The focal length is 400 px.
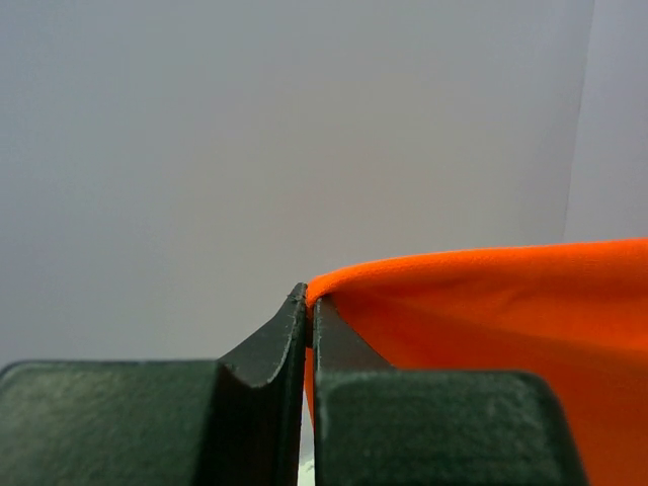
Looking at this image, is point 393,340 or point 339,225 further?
point 339,225

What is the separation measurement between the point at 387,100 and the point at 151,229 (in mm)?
367

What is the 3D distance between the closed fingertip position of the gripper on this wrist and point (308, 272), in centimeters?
47.1

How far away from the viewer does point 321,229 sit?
0.601 m

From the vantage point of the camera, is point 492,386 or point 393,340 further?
point 393,340

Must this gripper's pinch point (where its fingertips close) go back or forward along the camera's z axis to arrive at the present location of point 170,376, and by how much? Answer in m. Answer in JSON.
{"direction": "back", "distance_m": 0.114}

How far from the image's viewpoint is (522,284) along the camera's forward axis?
142mm

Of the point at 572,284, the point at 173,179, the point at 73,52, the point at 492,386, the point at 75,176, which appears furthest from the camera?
the point at 173,179

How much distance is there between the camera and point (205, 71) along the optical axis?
0.432 m

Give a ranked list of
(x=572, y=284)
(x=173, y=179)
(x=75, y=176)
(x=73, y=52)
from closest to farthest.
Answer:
(x=572, y=284) → (x=73, y=52) → (x=75, y=176) → (x=173, y=179)

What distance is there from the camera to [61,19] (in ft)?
1.183

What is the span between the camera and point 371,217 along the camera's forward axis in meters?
0.635

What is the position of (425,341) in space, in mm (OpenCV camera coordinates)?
(37, 37, 152)

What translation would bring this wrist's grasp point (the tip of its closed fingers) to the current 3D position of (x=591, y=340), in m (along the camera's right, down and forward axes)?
(0.112, 0.013, 0.007)

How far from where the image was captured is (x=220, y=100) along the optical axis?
0.452 metres

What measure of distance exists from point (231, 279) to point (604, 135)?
76.8 centimetres

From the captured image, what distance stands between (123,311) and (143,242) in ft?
0.322

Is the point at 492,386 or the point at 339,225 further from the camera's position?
the point at 339,225

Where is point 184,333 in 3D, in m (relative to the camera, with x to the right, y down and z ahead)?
(-0.208, 0.124, 0.560)

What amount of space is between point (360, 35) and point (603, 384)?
0.480 metres

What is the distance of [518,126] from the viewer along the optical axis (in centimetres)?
72.3

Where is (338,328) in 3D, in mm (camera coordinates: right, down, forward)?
(2, 22, 107)

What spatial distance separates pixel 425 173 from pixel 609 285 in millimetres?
530

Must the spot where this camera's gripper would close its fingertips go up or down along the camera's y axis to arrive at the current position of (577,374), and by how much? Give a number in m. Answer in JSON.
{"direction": "down", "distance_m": 0.028}

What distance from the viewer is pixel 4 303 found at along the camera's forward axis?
441 mm

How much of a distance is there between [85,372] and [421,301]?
0.121 metres

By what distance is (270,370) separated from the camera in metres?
0.077
